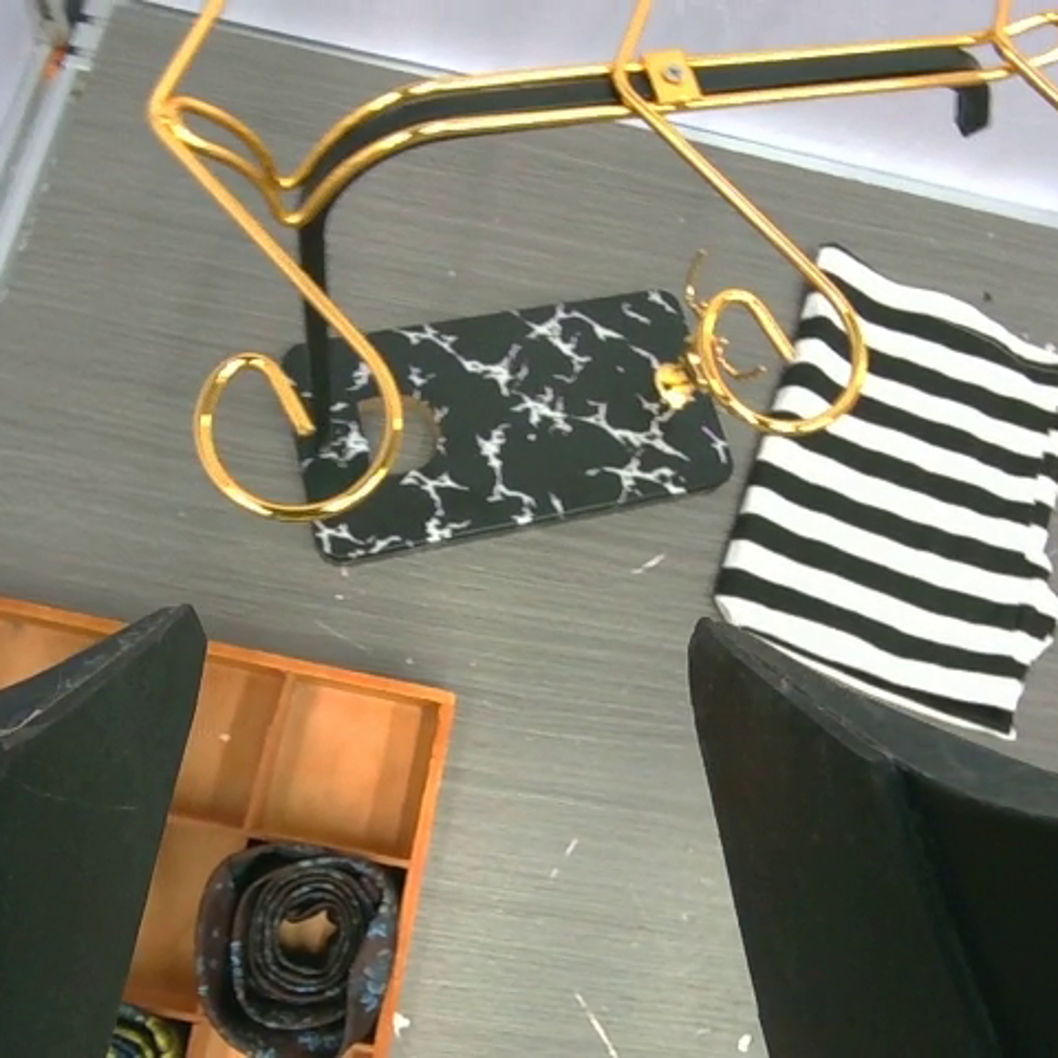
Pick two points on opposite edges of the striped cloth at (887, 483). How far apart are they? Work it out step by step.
Physical size ≈ 20.4 cm
Edges: (762, 443), (1045, 533)
Size in pixels = √((1045 − 762)² + (533 − 443)²) = 297 px
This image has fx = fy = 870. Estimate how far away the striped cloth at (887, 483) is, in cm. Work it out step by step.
Depth = focal length × physical size ÷ size in pixels = 870 × 20.4 ÷ 297 = 59.8 cm
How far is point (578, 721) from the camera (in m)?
0.503
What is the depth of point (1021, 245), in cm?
64.4
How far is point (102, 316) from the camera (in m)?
0.538
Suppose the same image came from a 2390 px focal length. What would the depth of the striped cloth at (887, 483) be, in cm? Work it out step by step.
Depth = focal length × physical size ÷ size in pixels = 2390 × 20.4 ÷ 297 = 164.2 cm
